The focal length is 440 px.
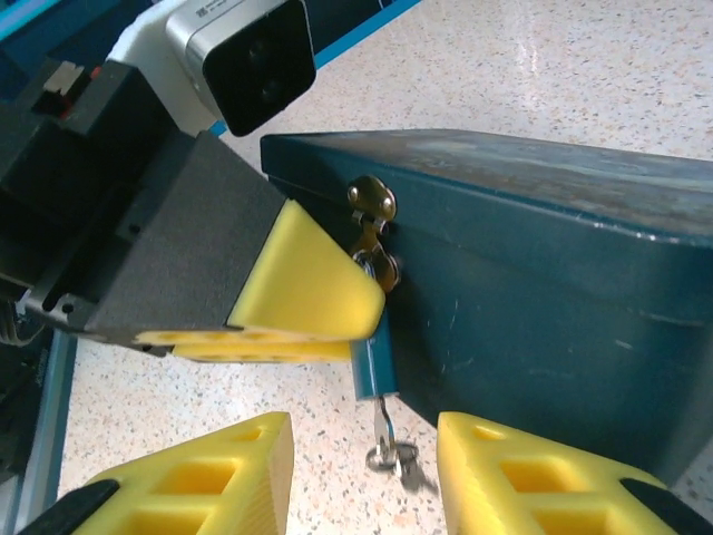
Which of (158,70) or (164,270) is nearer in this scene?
(164,270)

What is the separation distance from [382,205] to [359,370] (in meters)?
0.046

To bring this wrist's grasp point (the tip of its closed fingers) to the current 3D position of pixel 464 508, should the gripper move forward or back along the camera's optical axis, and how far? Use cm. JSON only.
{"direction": "back", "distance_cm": 2.1}

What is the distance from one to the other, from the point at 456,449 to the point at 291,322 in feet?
0.159

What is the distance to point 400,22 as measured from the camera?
55.0 cm

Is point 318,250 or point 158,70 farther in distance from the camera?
point 158,70

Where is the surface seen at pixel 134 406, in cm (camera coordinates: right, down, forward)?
(-16.2, 9.7, 31.4)

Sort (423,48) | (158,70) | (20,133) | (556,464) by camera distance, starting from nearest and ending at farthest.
(556,464), (20,133), (158,70), (423,48)

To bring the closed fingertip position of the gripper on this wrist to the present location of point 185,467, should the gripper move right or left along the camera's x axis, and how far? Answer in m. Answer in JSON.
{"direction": "left", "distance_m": 0.030}

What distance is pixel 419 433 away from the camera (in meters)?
0.216

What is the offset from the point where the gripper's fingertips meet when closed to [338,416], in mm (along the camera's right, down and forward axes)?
(-12, 45, 147)

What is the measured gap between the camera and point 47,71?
109mm

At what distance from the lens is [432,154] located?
0.145m

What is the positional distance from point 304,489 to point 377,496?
40 mm

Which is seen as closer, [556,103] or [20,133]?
[20,133]

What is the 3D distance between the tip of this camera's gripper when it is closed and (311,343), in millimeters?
39

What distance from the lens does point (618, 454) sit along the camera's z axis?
92mm

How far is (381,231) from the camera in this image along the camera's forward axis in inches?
4.98

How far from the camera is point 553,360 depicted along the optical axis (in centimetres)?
9.7

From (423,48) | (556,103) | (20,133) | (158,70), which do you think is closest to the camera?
(20,133)

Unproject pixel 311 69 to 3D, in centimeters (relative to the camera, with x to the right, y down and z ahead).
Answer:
(-1.8, -7.8, 16.8)

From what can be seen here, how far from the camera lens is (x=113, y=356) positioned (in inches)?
14.28

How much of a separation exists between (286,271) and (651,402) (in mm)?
82

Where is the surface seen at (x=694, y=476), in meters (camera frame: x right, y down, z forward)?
(0.127, 0.077, 0.163)

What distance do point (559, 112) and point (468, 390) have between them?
0.903 feet

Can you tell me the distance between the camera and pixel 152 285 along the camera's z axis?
0.106m

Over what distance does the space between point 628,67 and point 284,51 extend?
289 mm
